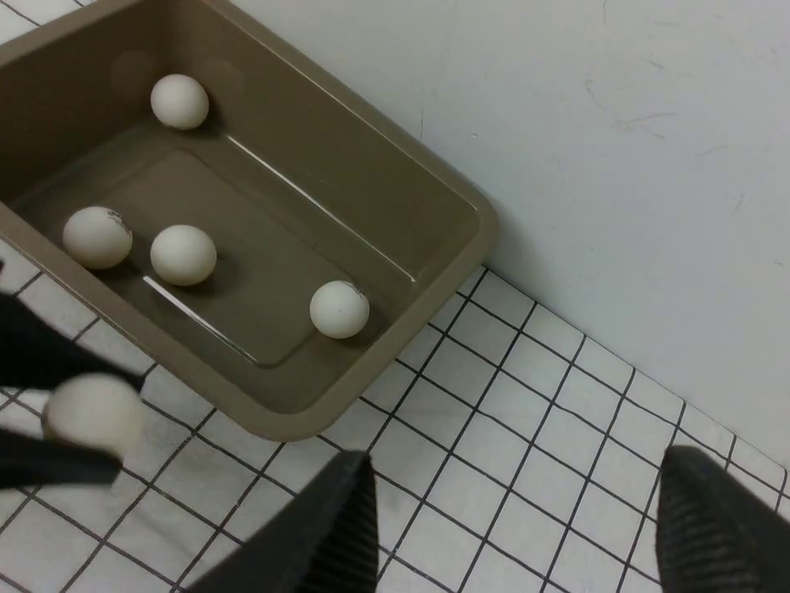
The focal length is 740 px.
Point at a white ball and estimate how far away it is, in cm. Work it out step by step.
Pixel: (177, 95)
Opposite edges: (179, 74), (179, 128)
Apparent span = 128 - 74 = 54 px
Actual span ≈ 3.9 cm
Distance = focal length · actual span / apparent span = 740 · 3.9 / 54 = 53.4 cm
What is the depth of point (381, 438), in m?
0.500
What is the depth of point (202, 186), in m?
0.555
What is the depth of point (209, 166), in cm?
56.5
